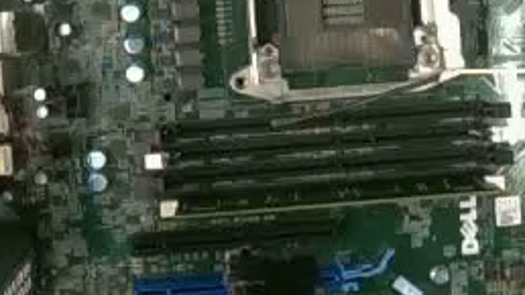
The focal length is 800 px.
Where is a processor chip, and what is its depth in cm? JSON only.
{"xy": [342, 5], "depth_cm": 35.0}
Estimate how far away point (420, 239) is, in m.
0.355
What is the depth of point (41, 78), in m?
0.349
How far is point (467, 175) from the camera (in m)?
0.353
